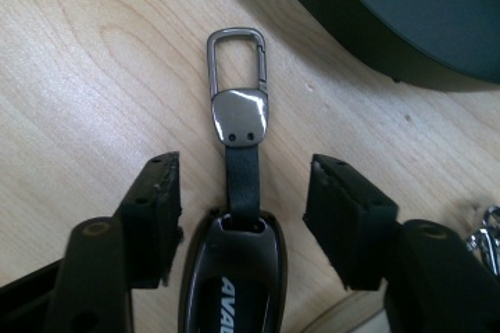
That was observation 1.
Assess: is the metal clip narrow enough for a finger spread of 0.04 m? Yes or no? Yes.
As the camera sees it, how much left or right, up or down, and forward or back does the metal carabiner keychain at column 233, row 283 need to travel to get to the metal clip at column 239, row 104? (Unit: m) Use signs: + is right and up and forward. [+0.002, +0.065, -0.003]
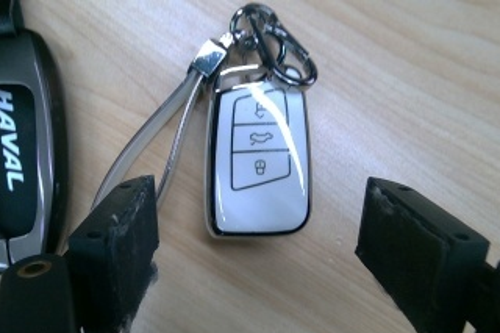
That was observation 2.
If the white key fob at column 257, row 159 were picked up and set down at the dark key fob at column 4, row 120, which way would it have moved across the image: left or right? left
